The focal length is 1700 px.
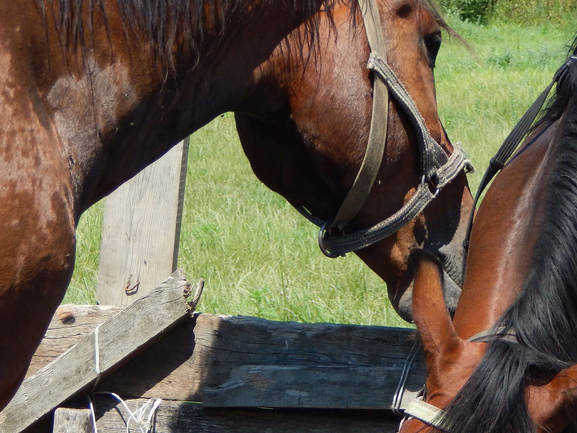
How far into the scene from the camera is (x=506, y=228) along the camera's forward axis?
4507mm

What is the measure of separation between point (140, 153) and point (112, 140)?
0.25 metres

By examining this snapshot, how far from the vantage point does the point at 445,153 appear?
4781 mm

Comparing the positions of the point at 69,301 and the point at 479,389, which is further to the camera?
the point at 69,301

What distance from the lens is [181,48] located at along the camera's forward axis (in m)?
3.79

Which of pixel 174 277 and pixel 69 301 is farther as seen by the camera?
pixel 69 301

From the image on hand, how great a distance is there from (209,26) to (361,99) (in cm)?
57

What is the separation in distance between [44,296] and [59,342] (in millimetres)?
2530

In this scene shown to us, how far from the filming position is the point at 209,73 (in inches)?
159

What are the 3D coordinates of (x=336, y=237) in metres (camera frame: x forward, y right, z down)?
(4.89, 0.14, 0.06)

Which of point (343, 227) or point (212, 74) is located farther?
point (343, 227)

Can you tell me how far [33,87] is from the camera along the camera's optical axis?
326cm

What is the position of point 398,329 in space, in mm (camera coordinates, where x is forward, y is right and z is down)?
(5151, 332, 341)

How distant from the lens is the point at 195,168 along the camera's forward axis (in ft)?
56.6

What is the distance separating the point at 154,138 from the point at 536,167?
1.29m

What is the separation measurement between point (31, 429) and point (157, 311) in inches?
24.9

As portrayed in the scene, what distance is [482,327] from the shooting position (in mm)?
4115

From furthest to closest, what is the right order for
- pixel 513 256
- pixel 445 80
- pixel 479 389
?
1. pixel 445 80
2. pixel 513 256
3. pixel 479 389

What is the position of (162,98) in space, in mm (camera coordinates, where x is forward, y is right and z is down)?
(3870, -284, -265)

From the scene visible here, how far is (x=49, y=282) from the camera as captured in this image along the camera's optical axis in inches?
123

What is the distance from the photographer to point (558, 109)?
5082mm

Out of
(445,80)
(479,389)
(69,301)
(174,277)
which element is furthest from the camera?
(445,80)

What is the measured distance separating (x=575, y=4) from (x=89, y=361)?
3375 cm
